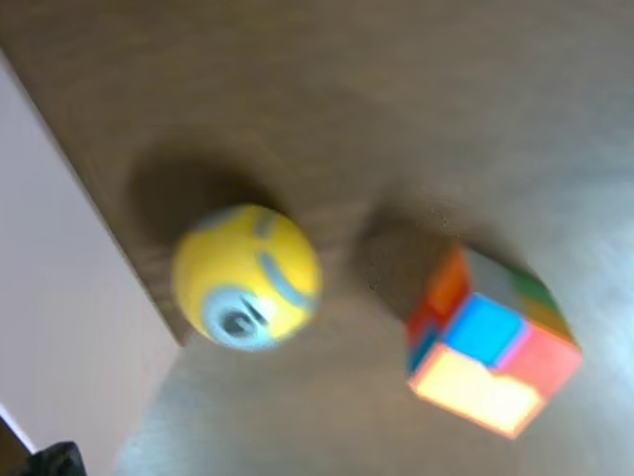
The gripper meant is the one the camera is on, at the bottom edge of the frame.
- What's the forward offset of the yellow ball from the fingertips along the tool axis (cm)? Just the number.
= 11.3
- Please say distance from gripper finger tip until the color cube. [cm] Just the number.
= 13.3
- What's the sideways correction so the jaws line up with the yellow ball (cm)?
= 4.1 to the left
